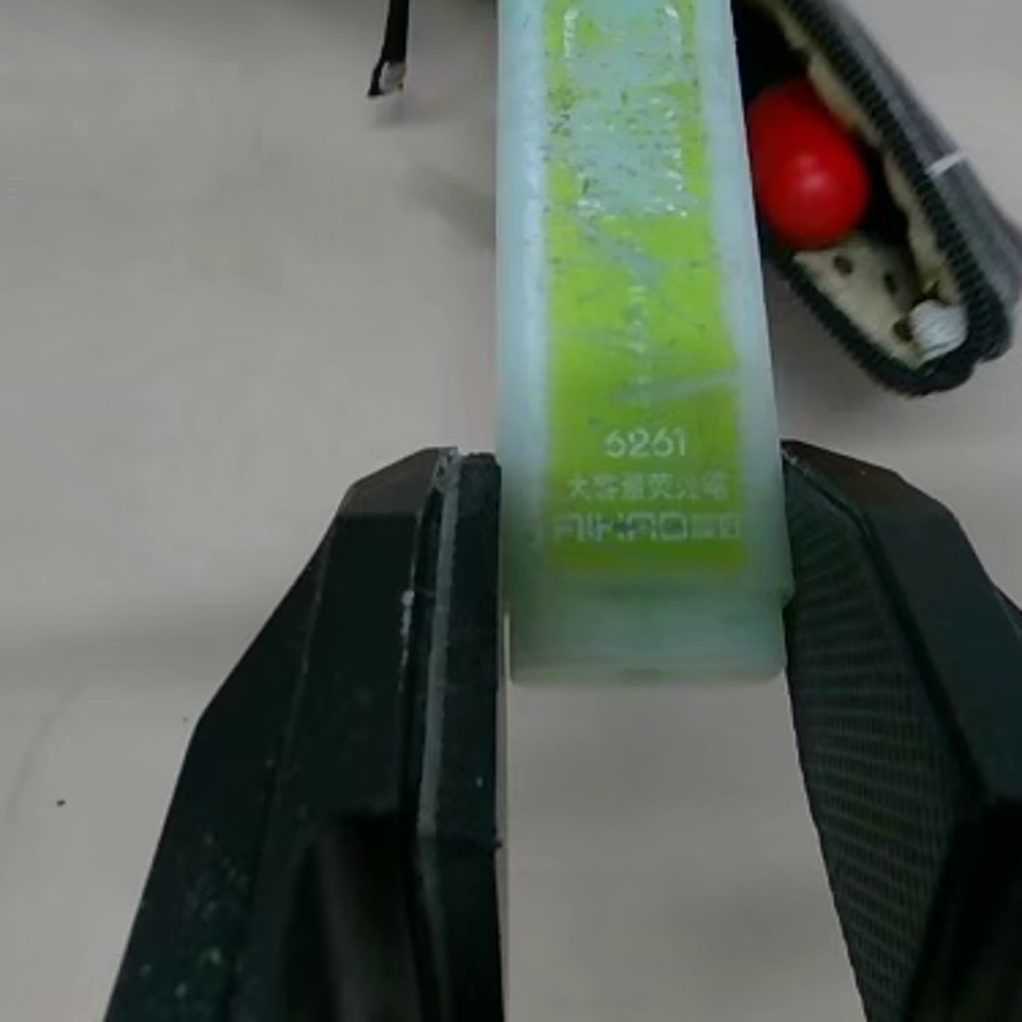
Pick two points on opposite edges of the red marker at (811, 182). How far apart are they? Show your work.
True span ≈ 3.0 cm
Edge pixels: (787, 83), (828, 247)
Apparent span = √((828 - 787)² + (247 - 83)²) = 169 px
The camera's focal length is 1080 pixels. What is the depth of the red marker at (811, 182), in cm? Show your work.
Depth = focal length · true span / apparent span = 1080 · 3.0 / 169 = 19.2 cm
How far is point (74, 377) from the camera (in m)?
0.189
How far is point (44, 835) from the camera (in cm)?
16.1
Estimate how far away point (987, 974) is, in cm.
6.2
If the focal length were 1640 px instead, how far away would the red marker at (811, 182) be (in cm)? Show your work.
Depth = focal length · true span / apparent span = 1640 · 3.0 / 169 = 29.1 cm
